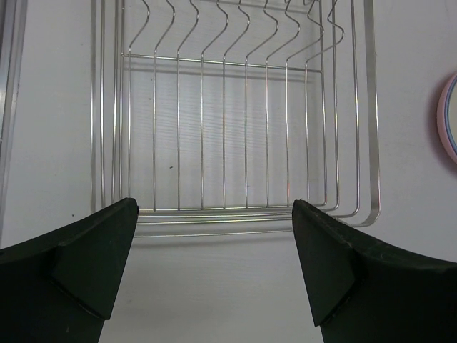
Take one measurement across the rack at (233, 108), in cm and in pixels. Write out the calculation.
Real size ≈ 42.8 cm
Edge pixels: (91, 118), (377, 118)
Size in the image = 377 - 91 = 286 px
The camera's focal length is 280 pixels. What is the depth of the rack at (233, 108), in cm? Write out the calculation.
Depth = focal length · real size / size in the image = 280 · 42.8 / 286 = 41.9 cm
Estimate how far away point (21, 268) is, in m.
0.067
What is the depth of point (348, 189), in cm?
43.3
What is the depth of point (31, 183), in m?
0.344
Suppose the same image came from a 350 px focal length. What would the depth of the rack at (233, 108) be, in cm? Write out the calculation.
Depth = focal length · real size / size in the image = 350 · 42.8 / 286 = 52.4 cm
